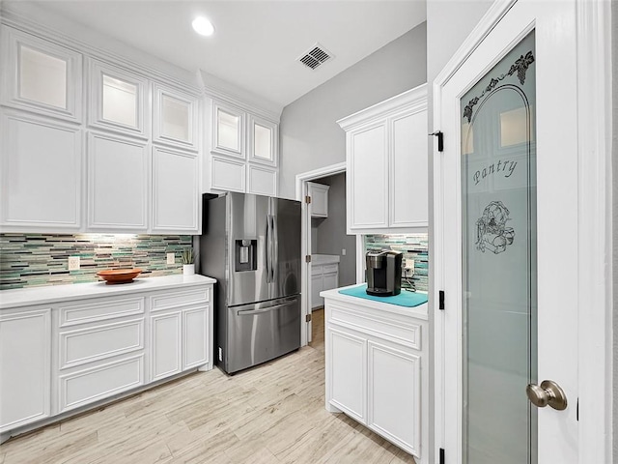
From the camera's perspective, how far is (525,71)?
0.88 metres

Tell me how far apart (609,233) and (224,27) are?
290cm

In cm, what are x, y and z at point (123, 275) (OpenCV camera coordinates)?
(-171, 40, 248)

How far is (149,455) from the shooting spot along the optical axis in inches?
68.1

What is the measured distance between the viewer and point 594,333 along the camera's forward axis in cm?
58

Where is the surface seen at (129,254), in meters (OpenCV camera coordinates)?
(-1.92, 0.24, 2.88)

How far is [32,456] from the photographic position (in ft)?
5.64

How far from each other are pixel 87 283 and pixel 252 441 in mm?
2081

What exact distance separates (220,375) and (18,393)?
4.77 feet

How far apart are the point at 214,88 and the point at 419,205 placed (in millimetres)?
2685

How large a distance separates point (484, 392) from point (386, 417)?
869 millimetres

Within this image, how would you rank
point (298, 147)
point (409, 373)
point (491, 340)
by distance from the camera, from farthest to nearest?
1. point (298, 147)
2. point (409, 373)
3. point (491, 340)

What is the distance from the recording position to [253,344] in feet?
9.44

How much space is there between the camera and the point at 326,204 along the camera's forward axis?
5582 millimetres

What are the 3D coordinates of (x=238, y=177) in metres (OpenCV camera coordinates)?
(-0.87, -0.68, 3.36)

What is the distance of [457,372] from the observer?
1.26 meters

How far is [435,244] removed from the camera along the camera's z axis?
1.43m

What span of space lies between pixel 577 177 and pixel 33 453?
10.1 ft

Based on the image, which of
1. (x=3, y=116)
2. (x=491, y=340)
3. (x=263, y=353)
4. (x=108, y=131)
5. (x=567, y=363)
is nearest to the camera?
(x=567, y=363)

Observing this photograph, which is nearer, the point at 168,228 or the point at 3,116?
the point at 3,116

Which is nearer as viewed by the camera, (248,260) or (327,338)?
(327,338)

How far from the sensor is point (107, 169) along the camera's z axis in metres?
2.48

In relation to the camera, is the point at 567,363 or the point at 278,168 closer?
the point at 567,363
